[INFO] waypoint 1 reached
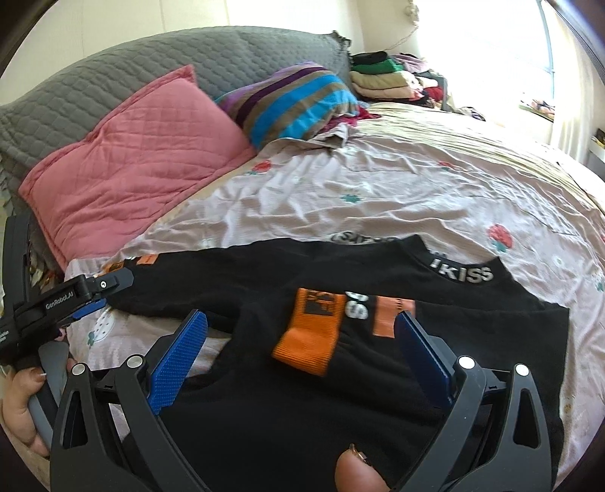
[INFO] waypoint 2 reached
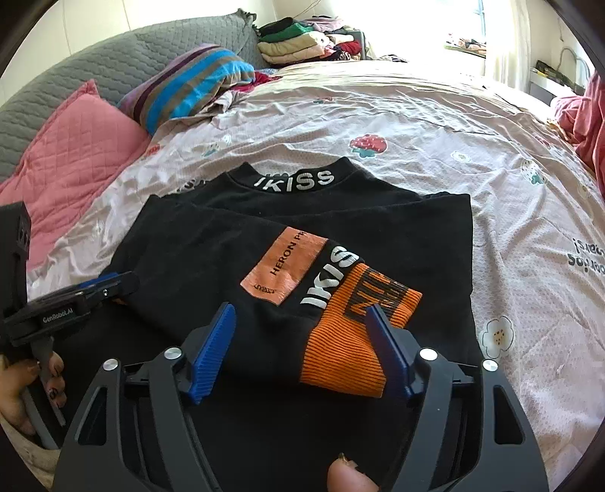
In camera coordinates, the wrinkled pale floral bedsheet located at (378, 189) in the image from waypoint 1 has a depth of 42.6 cm.
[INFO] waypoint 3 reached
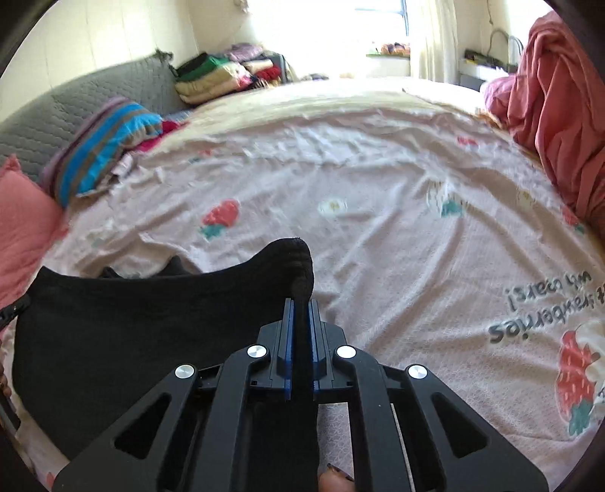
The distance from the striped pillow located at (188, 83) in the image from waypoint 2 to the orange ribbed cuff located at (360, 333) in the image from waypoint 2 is 87.8 cm.
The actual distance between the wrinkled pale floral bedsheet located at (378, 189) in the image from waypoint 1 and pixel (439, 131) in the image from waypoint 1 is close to 66.6 cm.
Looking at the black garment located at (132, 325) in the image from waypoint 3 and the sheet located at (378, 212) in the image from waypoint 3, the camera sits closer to the black garment.
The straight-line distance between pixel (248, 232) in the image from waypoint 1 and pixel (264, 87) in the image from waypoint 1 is 61.8 cm.
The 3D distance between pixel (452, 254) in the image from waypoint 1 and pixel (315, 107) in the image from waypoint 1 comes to 65.6 cm.
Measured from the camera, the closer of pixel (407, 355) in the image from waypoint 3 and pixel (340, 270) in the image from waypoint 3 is pixel (407, 355) in the image from waypoint 3.
